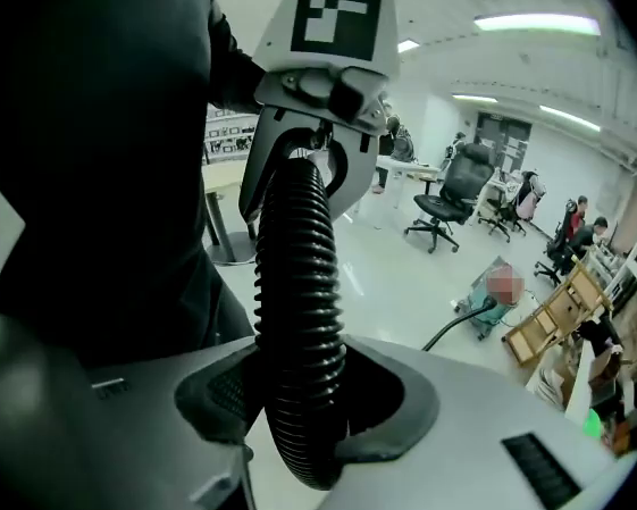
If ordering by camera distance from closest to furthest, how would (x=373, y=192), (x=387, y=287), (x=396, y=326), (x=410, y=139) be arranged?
1. (x=396, y=326)
2. (x=387, y=287)
3. (x=410, y=139)
4. (x=373, y=192)

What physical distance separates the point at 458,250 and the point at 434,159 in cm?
387.0

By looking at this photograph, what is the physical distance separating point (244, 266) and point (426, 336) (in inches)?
58.77

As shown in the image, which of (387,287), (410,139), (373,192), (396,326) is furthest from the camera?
(373,192)

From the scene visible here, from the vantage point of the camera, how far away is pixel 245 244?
163.2 centimetres

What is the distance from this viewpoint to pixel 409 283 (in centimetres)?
136.5

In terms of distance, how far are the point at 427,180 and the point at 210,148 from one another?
4189mm

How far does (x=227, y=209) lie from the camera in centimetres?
229.8

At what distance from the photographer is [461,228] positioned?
7.326 ft

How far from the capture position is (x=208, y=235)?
1731mm

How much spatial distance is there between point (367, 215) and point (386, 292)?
1.334 meters

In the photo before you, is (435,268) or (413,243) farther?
(413,243)

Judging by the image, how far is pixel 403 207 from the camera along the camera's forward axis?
103.15 inches

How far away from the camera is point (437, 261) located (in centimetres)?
160.1

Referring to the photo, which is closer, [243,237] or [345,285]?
[345,285]

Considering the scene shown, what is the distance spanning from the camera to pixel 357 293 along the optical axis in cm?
126.8

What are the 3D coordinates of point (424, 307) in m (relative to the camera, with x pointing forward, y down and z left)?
(1.179, 0.395, -0.801)

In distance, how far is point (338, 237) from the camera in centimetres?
184.0

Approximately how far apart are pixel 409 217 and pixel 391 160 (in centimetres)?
93.6

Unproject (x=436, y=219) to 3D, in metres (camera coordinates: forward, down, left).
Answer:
(1.759, -0.396, -1.356)

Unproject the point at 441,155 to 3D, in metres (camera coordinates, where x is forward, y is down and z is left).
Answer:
(4.015, -2.851, -3.587)

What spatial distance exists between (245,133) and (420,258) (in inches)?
161.65
